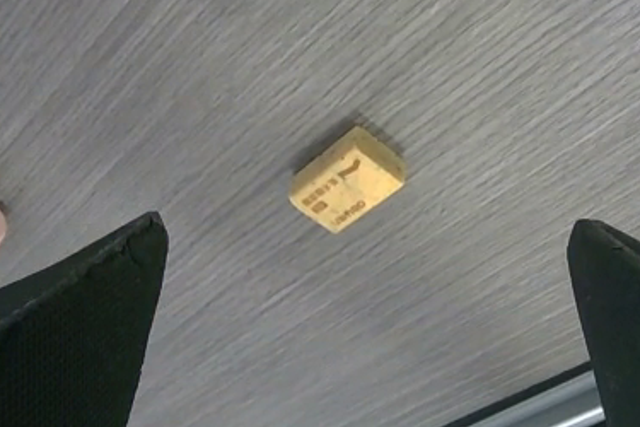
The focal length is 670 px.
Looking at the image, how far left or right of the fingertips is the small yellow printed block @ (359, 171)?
left: 0.5 cm
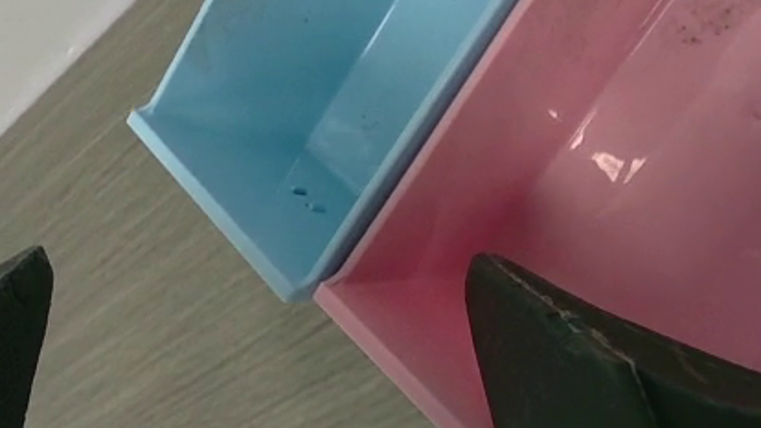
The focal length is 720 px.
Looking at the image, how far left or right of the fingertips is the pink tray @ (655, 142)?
right: 9.4 cm
